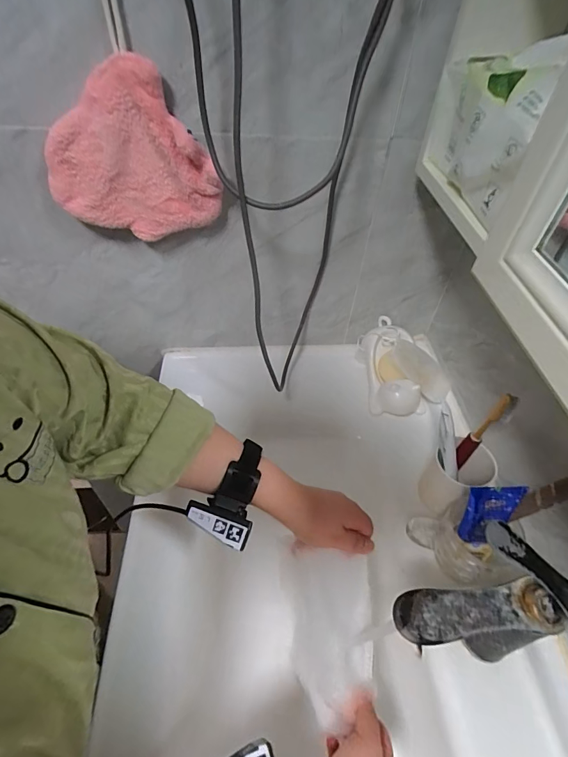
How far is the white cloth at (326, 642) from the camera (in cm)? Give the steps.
Endpoints: (328, 550), (330, 735)
Real size ≈ 20.4 cm
Size in pixels = sqrt((330 - 328)^2 + (735 - 550)^2) = 185 px
Focal length ≈ 390 px
Distance = focal length * real size / size in pixels = 390 * 20.4 / 185 = 43.0 cm
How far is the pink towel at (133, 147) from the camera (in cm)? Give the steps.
Endpoints: (107, 58), (207, 226)
Real size ≈ 21.7 cm
Size in pixels = sqrt((207 - 107)^2 + (226 - 58)^2) = 196 px
Distance = focal length * real size / size in pixels = 390 * 21.7 / 196 = 43.2 cm
